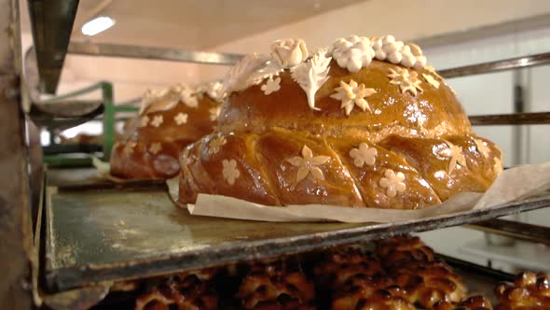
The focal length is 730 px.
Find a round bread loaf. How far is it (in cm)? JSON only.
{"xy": [338, 131], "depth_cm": 79.2}
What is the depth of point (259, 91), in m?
0.844
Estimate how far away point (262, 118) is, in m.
0.826
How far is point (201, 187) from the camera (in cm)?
83.9
